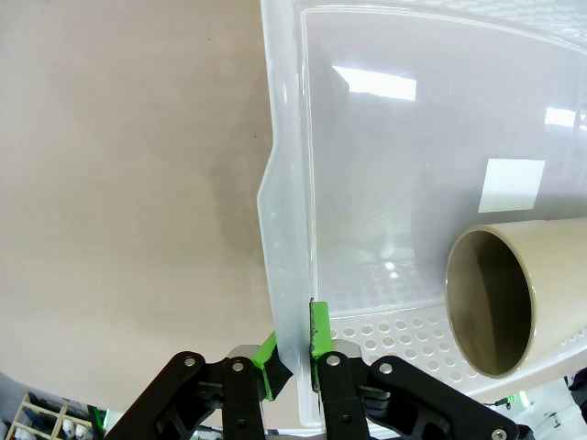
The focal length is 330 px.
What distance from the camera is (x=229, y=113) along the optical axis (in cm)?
15.3

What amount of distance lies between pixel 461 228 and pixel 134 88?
0.674 ft

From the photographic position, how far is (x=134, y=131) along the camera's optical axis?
15.6 centimetres

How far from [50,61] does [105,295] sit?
163mm

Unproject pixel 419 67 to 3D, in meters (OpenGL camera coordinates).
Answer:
(0.061, 0.077, -0.141)

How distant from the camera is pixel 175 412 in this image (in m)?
0.083

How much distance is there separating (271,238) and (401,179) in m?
0.104

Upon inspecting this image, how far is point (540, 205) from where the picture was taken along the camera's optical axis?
188 millimetres

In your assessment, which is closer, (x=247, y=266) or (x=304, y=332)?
(x=304, y=332)

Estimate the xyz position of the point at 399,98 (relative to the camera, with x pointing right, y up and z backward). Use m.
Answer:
(0.052, 0.062, -0.150)

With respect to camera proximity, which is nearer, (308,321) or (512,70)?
(308,321)

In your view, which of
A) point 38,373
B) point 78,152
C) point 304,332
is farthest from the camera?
point 38,373

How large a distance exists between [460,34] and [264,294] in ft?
0.627

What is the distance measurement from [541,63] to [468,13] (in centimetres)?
5.8

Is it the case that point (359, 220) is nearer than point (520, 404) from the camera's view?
Yes

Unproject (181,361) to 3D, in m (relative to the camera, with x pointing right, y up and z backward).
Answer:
(-0.037, -0.045, -0.098)

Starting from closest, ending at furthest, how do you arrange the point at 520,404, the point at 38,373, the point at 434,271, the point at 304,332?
the point at 304,332 → the point at 434,271 → the point at 38,373 → the point at 520,404

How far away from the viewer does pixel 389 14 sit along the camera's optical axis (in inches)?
5.01

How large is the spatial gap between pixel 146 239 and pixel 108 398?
235 mm

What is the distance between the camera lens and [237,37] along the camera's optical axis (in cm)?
13.5

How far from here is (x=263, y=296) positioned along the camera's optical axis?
0.697ft

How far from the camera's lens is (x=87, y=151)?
159 millimetres

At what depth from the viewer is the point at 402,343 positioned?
0.208m
